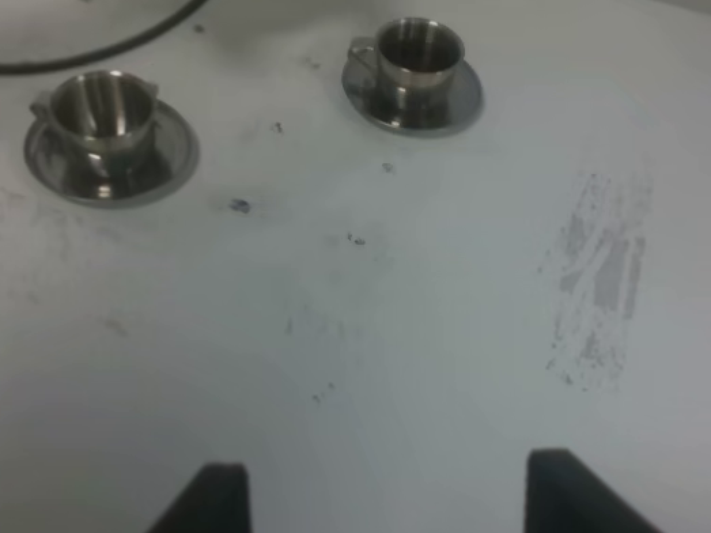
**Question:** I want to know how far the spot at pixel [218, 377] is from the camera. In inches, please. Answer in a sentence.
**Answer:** Along the camera's viewing axis, the spot at pixel [218, 377] is 15.9 in out.

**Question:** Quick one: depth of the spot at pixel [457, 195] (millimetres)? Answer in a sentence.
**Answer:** From the viewpoint of this photo, the spot at pixel [457, 195] is 504 mm away.

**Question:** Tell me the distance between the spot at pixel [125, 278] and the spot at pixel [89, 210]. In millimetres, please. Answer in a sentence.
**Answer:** A string stretched from the spot at pixel [125, 278] to the spot at pixel [89, 210] would measure 53 mm.

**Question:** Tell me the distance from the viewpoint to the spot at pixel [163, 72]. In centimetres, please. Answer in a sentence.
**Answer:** In this image, the depth of the spot at pixel [163, 72] is roughly 54.7 cm.

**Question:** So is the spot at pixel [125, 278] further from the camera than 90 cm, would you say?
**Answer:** No.

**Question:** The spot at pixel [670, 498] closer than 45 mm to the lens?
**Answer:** No.

